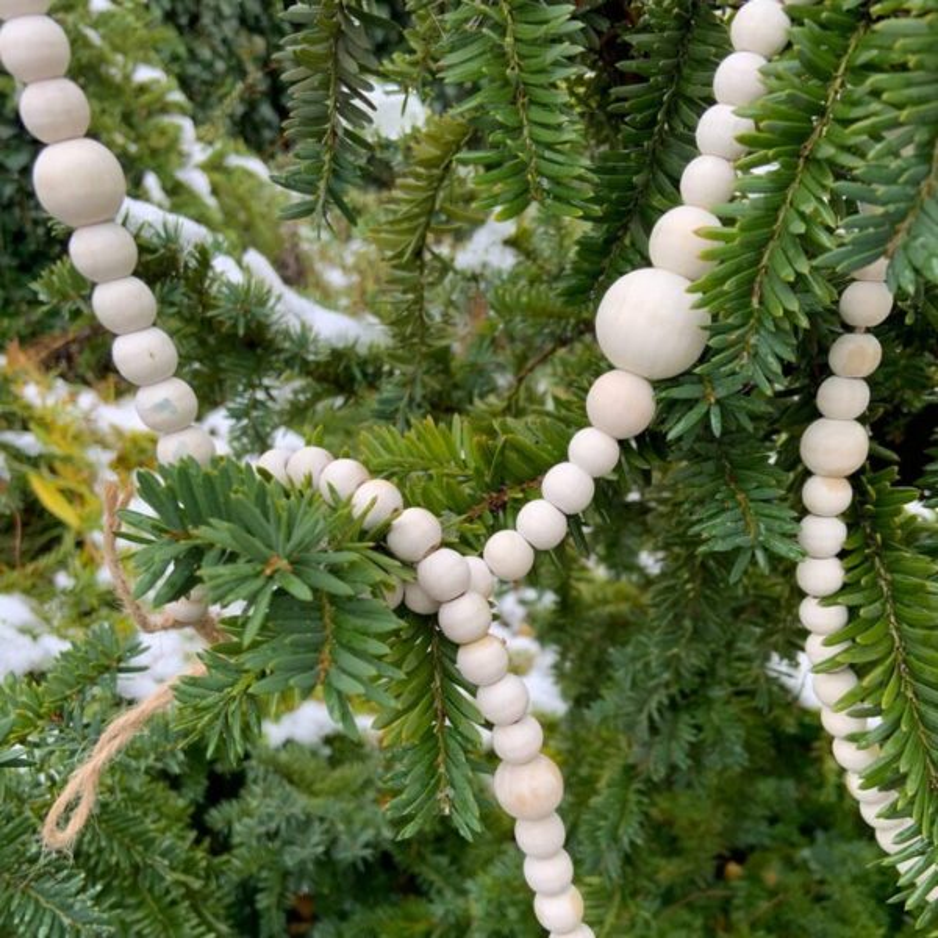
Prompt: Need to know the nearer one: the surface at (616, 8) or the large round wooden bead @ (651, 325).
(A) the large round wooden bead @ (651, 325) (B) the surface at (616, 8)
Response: (A)

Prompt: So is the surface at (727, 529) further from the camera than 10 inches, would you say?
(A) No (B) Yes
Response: (B)

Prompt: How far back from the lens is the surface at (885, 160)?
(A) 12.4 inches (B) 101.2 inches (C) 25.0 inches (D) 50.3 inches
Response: (A)

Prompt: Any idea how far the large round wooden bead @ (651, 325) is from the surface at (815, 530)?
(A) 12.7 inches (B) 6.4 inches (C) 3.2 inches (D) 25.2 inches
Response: (C)

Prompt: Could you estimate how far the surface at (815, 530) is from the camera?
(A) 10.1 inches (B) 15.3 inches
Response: (B)

